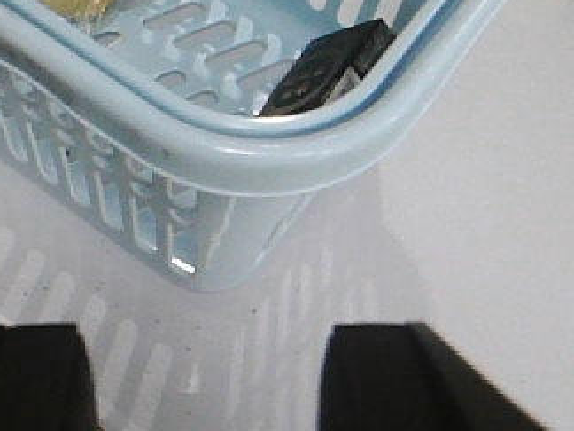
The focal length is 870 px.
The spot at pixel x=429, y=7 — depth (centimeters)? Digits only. 27
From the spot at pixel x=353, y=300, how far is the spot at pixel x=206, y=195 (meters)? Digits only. 0.15
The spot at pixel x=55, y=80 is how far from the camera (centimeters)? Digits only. 25
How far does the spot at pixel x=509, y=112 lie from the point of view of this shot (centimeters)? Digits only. 50
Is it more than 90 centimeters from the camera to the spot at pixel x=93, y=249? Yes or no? no
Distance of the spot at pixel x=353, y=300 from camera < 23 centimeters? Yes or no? no
